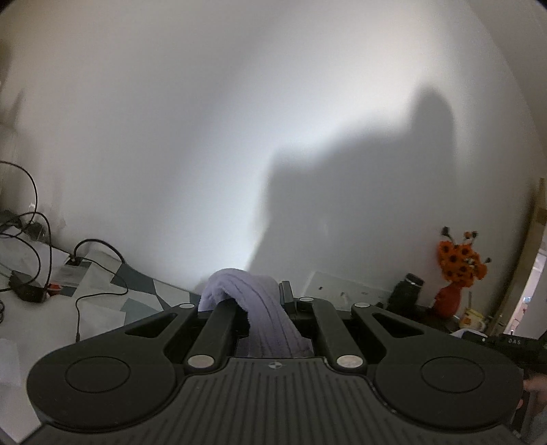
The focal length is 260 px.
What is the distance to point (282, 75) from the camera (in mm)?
506

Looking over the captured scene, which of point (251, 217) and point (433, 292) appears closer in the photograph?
point (251, 217)

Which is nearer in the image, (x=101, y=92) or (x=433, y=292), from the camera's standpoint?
(x=101, y=92)

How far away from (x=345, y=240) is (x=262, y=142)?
0.325 meters

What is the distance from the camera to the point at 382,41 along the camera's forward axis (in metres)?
0.534

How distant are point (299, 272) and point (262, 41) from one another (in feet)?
1.863

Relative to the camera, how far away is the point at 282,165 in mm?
564

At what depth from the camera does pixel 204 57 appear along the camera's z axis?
447 millimetres

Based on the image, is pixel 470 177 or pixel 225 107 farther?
pixel 470 177

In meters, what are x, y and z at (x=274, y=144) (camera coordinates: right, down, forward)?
(-0.002, -0.189, 0.547)

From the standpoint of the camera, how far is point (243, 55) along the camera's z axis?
46.9cm

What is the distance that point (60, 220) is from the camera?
0.442 metres

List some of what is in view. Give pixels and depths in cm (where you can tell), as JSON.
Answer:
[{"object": "pale lilac ribbed garment", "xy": [259, 308], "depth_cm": 9.5}, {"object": "charger", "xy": [30, 291]}]

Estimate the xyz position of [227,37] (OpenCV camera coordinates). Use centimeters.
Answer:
(-10.7, -42.8, 44.5)

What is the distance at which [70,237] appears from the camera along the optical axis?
1.504 feet

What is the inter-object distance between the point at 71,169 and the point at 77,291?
0.268 metres

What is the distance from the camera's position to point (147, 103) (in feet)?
1.452

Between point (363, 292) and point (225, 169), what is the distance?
0.523 m
